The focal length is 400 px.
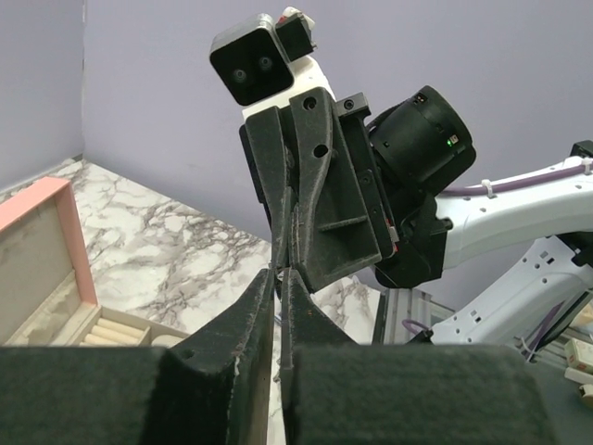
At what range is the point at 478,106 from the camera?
2.148ft

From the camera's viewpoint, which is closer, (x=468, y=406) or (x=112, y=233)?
(x=468, y=406)

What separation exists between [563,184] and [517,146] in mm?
341

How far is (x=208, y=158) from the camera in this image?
836mm

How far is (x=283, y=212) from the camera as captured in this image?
18.3cm

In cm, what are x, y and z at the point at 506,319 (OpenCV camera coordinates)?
(23.8, 11.0, 45.0)

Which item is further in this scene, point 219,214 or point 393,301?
point 219,214

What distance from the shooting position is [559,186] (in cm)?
36.1

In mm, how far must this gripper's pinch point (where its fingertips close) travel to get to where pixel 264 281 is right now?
18

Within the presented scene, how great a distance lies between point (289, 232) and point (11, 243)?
311mm

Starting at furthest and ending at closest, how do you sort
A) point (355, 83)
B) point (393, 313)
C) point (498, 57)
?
point (393, 313) → point (355, 83) → point (498, 57)

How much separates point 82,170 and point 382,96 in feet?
2.070

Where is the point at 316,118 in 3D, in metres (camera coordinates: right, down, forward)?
(0.011, -0.056, 0.217)

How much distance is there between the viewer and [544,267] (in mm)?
427

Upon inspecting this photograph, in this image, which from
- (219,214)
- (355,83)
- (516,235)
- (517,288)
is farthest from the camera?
(219,214)

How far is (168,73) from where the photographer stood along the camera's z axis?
0.773 meters

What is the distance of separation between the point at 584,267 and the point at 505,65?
36.1 cm

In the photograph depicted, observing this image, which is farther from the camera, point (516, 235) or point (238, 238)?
point (238, 238)

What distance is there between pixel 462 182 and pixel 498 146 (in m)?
0.083

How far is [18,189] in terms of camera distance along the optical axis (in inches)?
29.33

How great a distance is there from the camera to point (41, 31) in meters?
0.685

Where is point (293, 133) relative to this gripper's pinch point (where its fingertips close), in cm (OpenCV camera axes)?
(0.5, -7.0, 7.3)

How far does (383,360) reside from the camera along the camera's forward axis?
3.4cm

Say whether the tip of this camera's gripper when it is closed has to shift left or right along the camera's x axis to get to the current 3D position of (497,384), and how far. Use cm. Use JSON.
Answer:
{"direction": "right", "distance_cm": 2.3}

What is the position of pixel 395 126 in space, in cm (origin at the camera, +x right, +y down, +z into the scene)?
(7.2, -7.0, 29.3)

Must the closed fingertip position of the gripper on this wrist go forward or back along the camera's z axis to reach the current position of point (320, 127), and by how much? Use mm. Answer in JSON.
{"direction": "forward", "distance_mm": 64}

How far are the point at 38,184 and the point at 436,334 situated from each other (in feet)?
1.594
